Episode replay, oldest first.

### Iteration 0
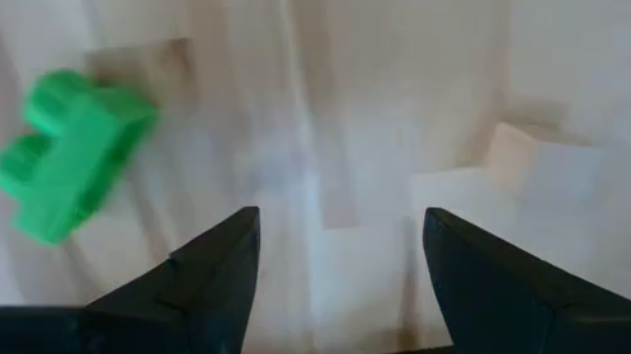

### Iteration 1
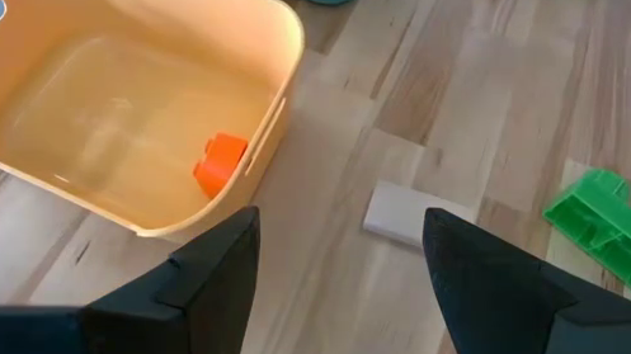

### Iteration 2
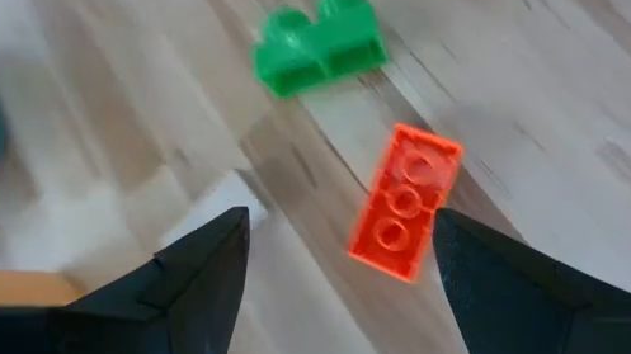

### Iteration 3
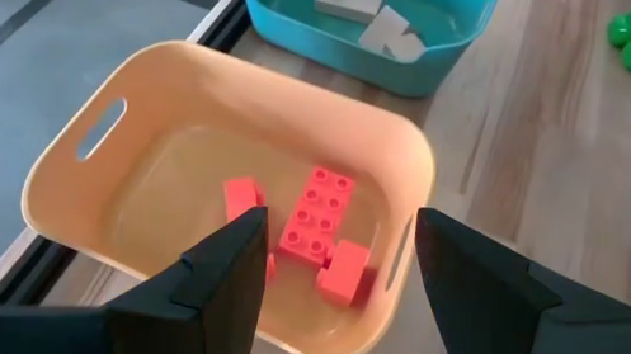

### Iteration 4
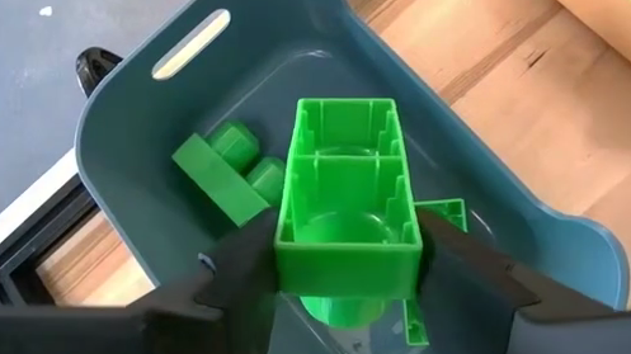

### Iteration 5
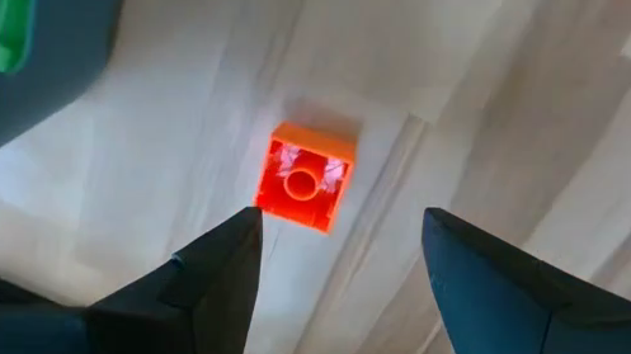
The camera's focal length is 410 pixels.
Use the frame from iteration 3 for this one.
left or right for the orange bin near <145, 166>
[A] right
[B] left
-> B
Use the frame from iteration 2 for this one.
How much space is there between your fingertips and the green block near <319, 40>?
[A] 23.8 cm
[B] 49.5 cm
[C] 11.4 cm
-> C
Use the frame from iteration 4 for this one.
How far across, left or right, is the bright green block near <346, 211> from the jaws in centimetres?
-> Left: 0.1 cm.
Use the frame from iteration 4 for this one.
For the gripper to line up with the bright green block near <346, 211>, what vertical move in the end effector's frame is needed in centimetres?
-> Up: 0.6 cm.
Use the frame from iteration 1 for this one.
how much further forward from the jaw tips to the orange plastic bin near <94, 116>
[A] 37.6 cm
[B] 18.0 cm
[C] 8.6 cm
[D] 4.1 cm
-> B
